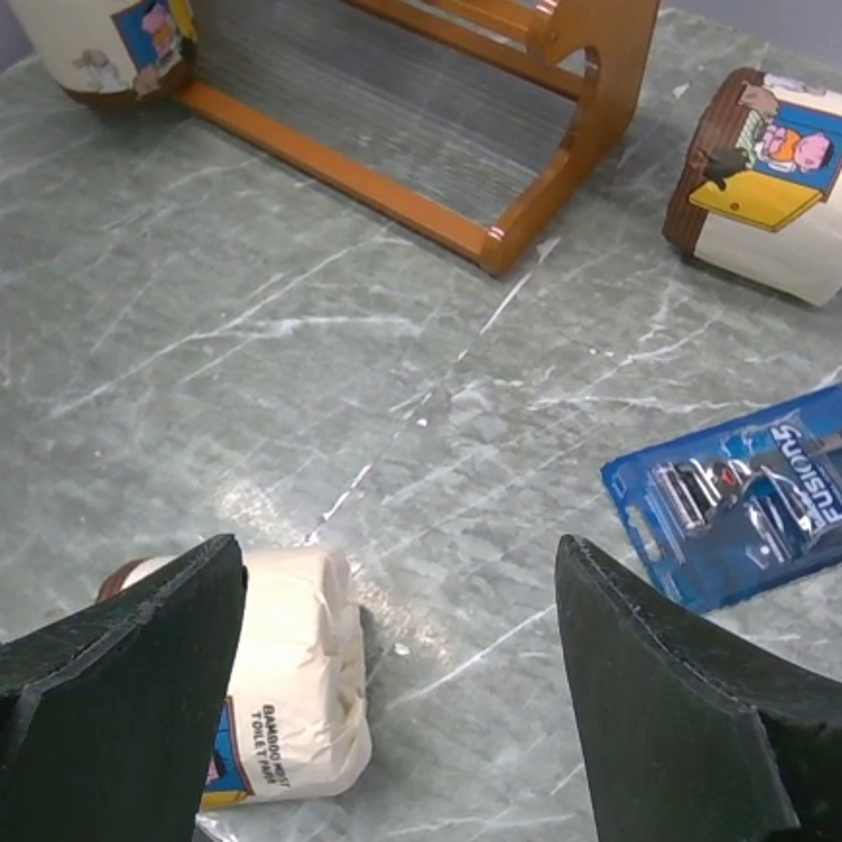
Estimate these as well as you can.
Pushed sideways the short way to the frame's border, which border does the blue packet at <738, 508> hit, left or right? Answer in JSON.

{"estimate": "right"}

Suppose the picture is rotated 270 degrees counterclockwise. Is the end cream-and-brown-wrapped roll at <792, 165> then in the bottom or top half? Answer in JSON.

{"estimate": "bottom"}

